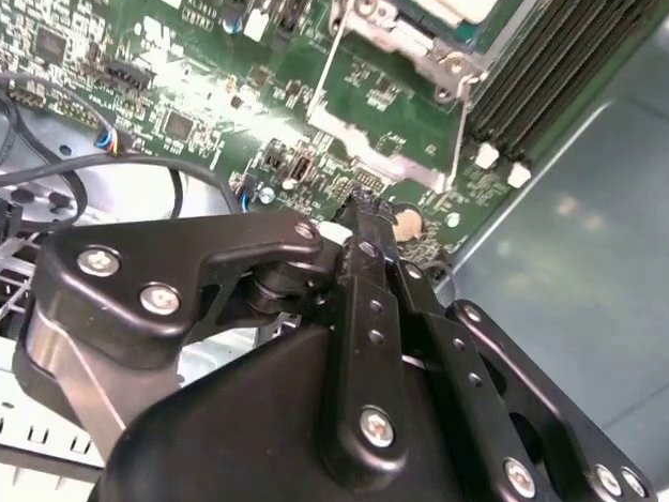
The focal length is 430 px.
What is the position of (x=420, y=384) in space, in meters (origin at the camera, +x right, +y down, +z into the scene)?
(0.018, 0.028, 0.087)

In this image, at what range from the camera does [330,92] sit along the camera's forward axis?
0.629ft

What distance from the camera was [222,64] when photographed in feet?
0.60

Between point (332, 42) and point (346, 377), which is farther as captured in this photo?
point (332, 42)

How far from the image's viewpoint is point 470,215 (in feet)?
0.76

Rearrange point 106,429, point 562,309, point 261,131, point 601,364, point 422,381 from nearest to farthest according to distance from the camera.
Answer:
point 106,429 → point 422,381 → point 601,364 → point 562,309 → point 261,131

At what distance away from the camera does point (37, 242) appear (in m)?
0.21

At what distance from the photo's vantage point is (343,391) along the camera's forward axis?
6.6 cm

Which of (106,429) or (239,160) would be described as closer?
(106,429)

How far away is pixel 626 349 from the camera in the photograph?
13.9cm

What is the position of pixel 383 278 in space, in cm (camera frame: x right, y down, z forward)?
(1.3, 0.7, 11.5)

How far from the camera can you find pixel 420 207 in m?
0.23

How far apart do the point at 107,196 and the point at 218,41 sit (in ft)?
0.36

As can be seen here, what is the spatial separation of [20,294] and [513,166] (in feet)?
0.76

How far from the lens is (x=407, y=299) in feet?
0.37

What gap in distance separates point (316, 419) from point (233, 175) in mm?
167

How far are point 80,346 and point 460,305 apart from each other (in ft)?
0.31

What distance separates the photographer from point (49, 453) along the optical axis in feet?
0.67

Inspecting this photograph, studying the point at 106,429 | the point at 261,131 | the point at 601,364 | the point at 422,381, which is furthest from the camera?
the point at 261,131

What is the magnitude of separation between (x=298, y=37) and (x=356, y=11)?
2.7 centimetres

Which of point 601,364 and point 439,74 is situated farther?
point 439,74

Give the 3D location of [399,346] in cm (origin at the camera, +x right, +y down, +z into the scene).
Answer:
(1.3, 1.9, 8.4)
